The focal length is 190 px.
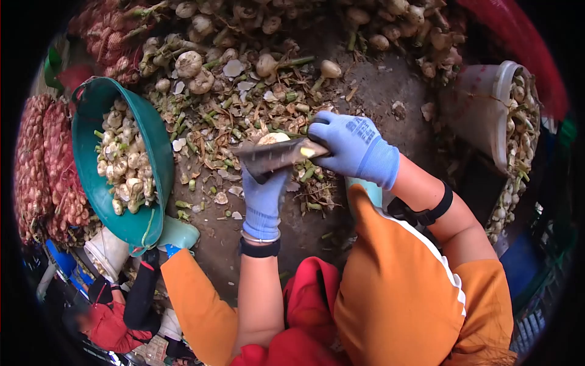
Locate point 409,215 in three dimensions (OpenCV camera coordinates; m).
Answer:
(0.195, 0.054, 0.283)

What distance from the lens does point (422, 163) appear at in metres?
0.445

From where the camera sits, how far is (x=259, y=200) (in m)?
0.255

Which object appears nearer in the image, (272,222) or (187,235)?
(272,222)

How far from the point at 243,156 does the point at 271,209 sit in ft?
0.309

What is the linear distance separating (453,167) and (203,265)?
1.027 m

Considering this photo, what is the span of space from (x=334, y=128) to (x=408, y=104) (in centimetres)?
30.5

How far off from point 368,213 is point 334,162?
9.1cm

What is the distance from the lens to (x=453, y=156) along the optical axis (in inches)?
16.65

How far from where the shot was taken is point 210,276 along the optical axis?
73.6 centimetres

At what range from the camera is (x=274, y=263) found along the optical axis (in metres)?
0.290

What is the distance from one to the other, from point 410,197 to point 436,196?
0.046 metres

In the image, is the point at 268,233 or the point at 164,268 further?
the point at 164,268

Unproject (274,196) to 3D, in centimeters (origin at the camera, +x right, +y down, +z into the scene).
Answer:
(-3.2, 1.6, 25.2)

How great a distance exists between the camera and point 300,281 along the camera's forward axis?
359 millimetres

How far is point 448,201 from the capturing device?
0.719 ft

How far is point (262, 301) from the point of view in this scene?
0.860ft

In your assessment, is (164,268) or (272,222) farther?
(164,268)

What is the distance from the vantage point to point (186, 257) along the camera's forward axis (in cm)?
46.8

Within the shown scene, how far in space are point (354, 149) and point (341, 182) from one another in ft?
0.931

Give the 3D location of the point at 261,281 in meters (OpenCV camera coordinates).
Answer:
(-0.060, 0.157, 0.271)
